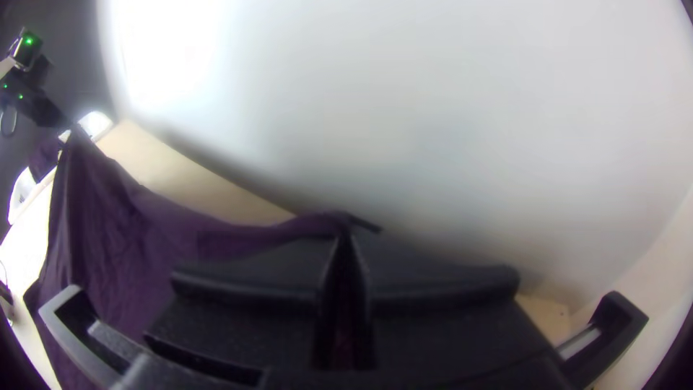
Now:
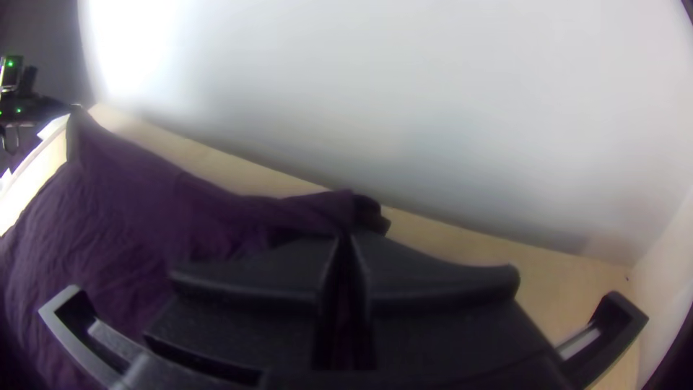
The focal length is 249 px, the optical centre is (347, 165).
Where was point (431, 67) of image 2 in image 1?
[421, 159]
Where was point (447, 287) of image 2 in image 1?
on the gripper
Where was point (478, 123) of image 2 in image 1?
[451, 197]
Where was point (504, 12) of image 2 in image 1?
[482, 125]
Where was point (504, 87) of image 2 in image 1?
[473, 175]
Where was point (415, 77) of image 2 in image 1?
[409, 164]
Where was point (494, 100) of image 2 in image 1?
[464, 183]
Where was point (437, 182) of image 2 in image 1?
[419, 229]
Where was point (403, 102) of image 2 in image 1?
[400, 178]
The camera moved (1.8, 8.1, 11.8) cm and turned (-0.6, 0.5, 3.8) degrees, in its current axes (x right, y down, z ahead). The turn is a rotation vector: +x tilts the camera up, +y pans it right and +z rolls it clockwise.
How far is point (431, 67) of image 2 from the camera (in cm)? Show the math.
Same point in image 1: (421, 159)
Lens distortion: too large to triangulate
Depth ≈ 23.1 cm
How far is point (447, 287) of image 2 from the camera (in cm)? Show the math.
Same point in image 1: it moves with the camera, so can't triangulate
Depth ≈ 3.6 cm
